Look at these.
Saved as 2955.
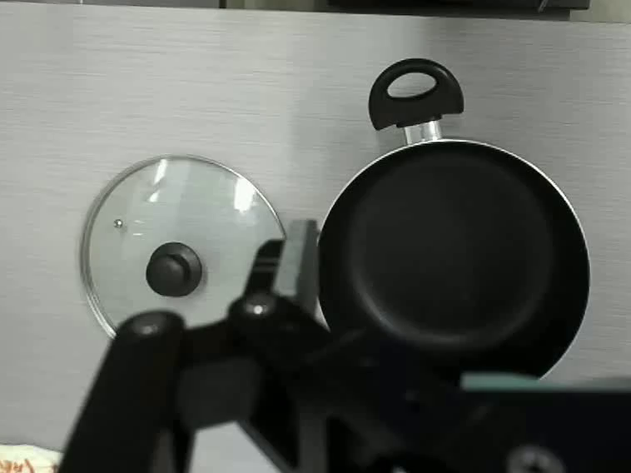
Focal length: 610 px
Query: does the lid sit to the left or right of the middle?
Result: left
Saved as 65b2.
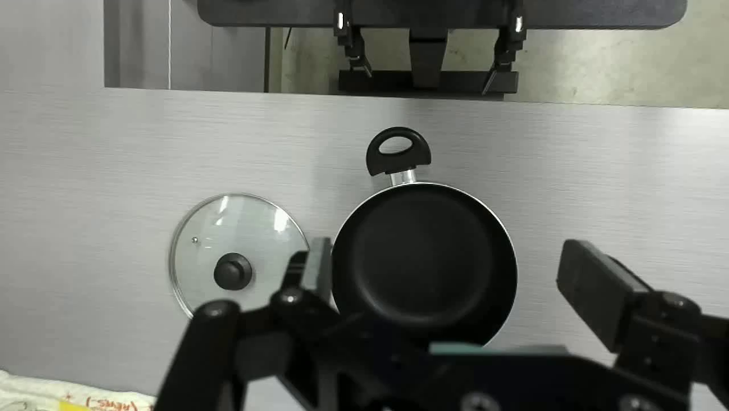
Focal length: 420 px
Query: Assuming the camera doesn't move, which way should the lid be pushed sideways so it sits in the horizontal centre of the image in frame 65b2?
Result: right
